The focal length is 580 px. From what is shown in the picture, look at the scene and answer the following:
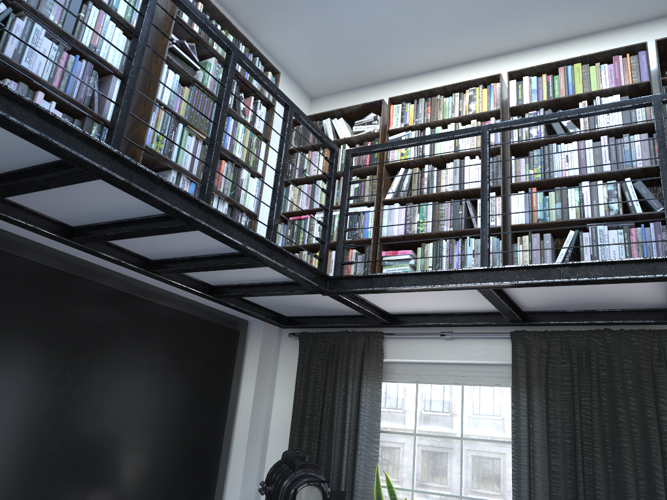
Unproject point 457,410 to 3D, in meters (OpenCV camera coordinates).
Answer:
(0.81, 1.20, 3.78)

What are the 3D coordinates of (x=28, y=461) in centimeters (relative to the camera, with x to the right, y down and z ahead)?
(-146, 112, 275)

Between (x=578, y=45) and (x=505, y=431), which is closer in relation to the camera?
(x=505, y=431)

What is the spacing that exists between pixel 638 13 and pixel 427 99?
150 cm

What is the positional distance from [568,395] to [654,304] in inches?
27.2

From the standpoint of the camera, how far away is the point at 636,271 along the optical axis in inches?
101

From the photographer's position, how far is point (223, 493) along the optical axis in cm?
394

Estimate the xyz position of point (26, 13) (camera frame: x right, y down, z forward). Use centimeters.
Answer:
(-135, -94, 255)

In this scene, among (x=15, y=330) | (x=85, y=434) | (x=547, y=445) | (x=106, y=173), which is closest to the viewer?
(x=106, y=173)

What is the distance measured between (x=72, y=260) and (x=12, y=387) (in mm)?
683

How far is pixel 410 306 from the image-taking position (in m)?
3.74

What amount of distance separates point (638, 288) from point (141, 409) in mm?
2807

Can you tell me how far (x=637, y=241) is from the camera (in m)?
3.23

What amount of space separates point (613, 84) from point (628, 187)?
0.72m

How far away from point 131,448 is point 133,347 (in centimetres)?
56

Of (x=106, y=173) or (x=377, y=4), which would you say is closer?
(x=106, y=173)

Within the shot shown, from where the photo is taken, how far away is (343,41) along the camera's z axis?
446cm

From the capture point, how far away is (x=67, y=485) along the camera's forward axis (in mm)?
2918

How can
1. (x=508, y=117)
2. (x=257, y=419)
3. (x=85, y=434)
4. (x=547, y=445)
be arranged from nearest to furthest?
(x=85, y=434) → (x=547, y=445) → (x=508, y=117) → (x=257, y=419)

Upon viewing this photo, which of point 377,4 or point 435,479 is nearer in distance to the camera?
point 435,479

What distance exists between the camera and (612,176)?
3459mm

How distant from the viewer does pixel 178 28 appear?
11.3 feet

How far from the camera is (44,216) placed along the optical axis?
2.73 m
